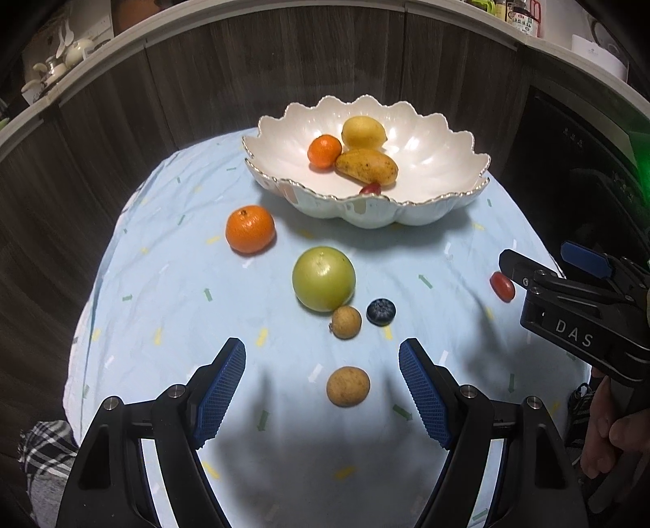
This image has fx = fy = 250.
1. Let me know the depth of the spot at pixel <156, 313>.
(a) 7.7 inches
(b) 3.9 inches
a
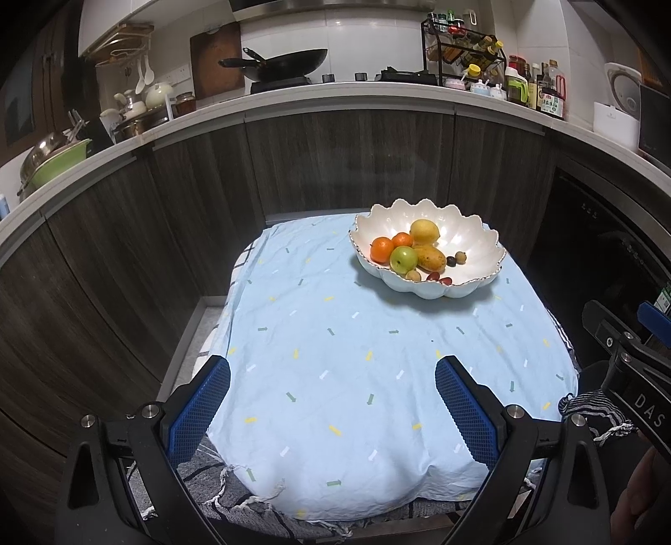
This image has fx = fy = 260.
2. Let me know the depth of the spot at pixel <519, 217>.
(a) 7.3 inches
(b) 58.2 inches
(c) 14.6 inches
(d) 29.1 inches
d
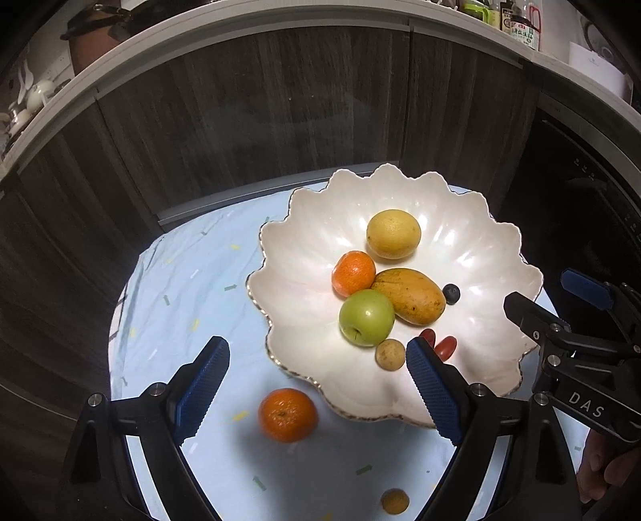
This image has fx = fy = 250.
3. Let me know the depth of the spot at pixel <431, 427>.
(a) 1.5 inches
(b) 4.7 inches
(c) 8.4 inches
(d) 2.7 inches
b
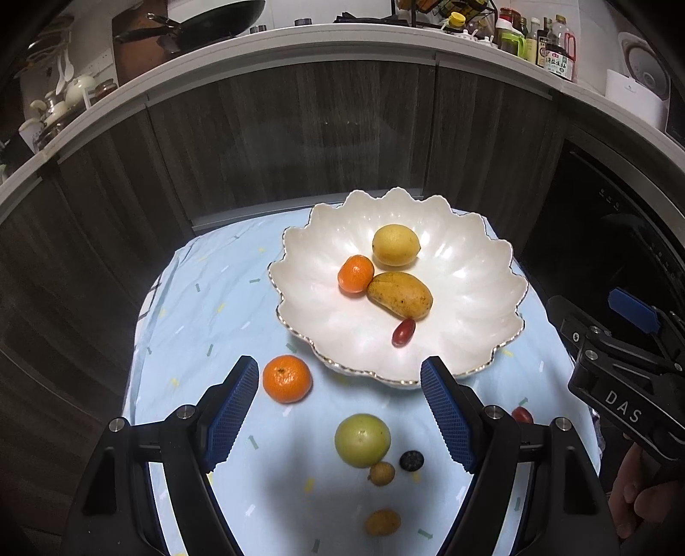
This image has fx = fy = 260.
4. Let me know the depth of the spot at pixel <177, 359>.
(a) 10.6 inches
(b) 2.4 inches
(c) 5.0 inches
(d) 1.1 inches
a
